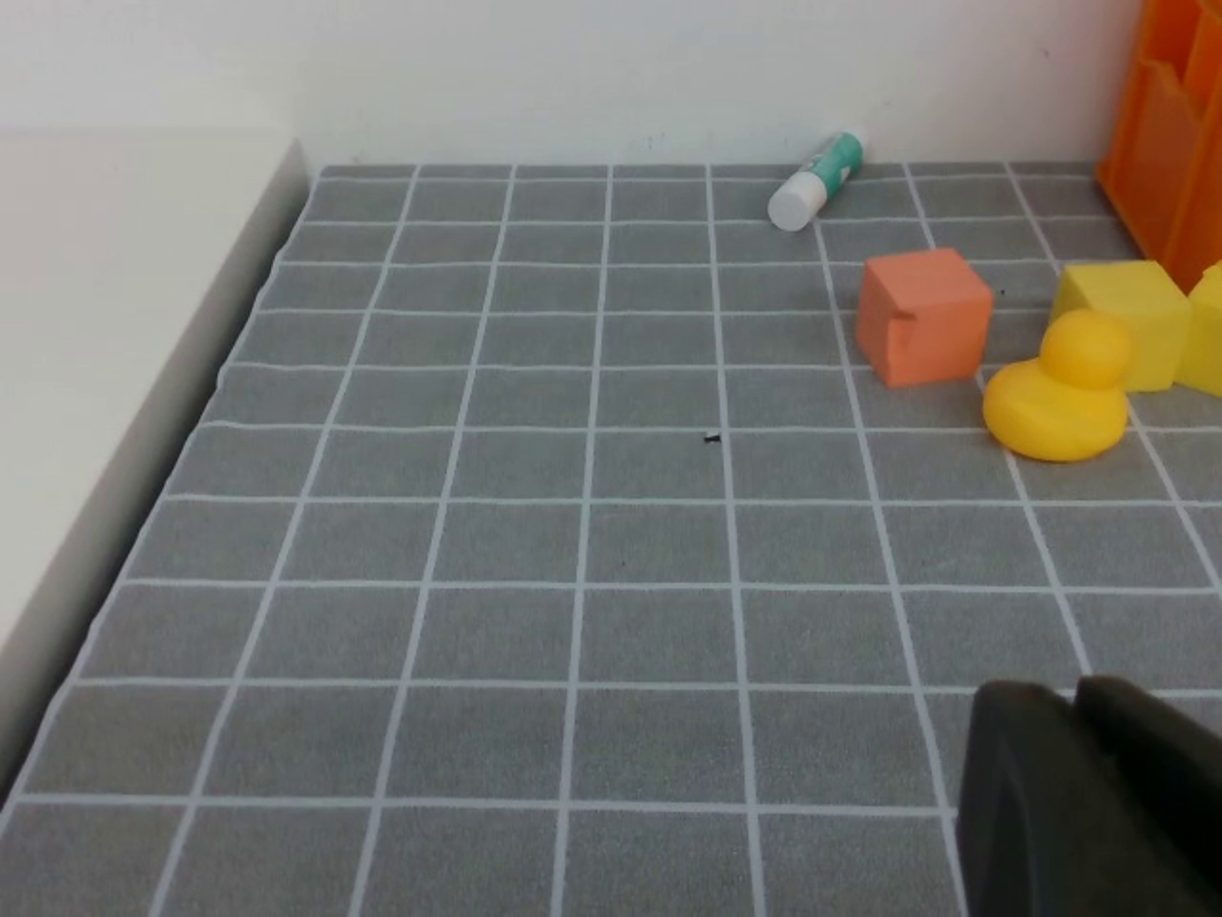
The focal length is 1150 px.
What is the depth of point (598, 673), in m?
0.352
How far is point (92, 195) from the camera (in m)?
0.596
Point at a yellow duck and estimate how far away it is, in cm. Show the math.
Position in the image: (1054, 405)
Edges: (1051, 461), (1062, 316)
Apparent span = √((1062 − 1051)² + (461 − 316)²) = 145 px
True span ≈ 5.5 cm
Distance from the camera = focal length × true span ÷ apparent span = 1150 × 5.5 ÷ 145 = 43.6 cm
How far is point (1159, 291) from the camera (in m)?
0.436
